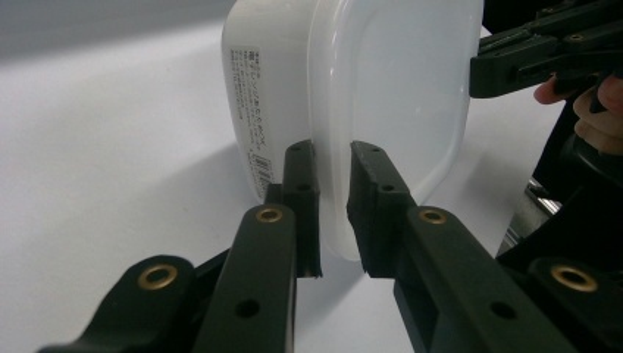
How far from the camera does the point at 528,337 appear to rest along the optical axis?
0.045 metres

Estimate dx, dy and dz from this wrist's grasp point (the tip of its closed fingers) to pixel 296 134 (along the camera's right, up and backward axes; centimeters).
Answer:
(-1.6, 1.8, -1.1)

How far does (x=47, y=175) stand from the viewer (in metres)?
0.137

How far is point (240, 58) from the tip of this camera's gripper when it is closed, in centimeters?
6.3

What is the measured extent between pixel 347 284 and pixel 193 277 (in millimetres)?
126

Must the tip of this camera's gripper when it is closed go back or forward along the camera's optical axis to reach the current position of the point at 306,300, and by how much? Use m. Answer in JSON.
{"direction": "forward", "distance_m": 0.047}

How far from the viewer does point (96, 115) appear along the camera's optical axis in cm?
15.9

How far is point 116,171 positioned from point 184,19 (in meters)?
0.124

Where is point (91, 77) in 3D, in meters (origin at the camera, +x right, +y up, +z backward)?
(-0.117, 0.053, -0.168)

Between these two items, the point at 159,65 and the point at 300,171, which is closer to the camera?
the point at 300,171

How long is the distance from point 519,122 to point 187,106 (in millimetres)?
353

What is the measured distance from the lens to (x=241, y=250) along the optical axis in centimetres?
6.4

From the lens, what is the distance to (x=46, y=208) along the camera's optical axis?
0.430 feet

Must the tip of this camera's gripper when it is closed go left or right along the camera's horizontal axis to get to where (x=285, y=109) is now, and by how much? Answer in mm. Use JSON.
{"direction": "left", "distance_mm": 20}

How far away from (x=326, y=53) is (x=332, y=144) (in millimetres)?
29

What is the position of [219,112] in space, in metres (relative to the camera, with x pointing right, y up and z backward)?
(-0.056, 0.039, -0.192)

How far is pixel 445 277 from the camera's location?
2.22 inches

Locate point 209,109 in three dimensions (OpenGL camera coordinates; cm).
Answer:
(-6.1, 4.0, -19.0)

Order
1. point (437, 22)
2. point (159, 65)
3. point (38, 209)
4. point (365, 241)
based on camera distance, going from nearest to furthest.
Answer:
point (365, 241)
point (38, 209)
point (437, 22)
point (159, 65)

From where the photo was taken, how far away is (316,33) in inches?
3.85

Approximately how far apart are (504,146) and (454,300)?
1.056ft

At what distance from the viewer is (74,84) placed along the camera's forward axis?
16.2 centimetres

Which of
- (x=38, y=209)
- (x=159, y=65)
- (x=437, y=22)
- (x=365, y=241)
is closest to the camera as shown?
(x=365, y=241)

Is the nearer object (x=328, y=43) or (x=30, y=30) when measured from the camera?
(x=328, y=43)

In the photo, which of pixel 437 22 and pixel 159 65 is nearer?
pixel 437 22

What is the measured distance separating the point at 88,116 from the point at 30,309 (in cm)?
8.9

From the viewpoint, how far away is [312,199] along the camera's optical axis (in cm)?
8.3
